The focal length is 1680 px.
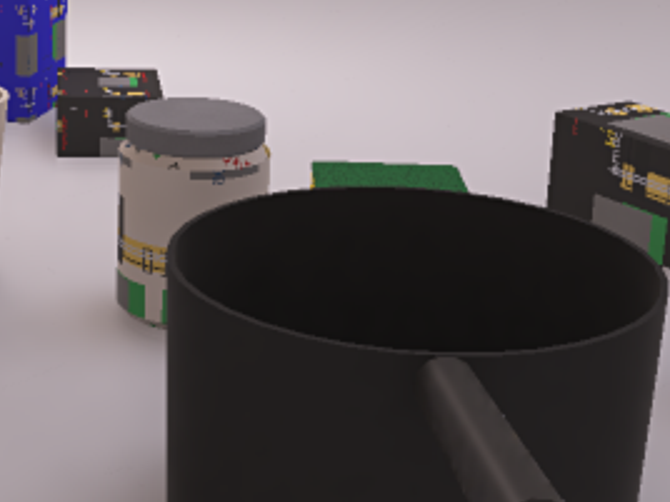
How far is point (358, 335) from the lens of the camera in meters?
0.788

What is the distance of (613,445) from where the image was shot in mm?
632

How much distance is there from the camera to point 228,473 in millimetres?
630

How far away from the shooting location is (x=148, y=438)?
771 mm

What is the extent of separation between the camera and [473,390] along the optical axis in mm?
533

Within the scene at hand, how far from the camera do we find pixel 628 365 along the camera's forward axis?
62.3 centimetres

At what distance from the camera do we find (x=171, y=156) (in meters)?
0.864
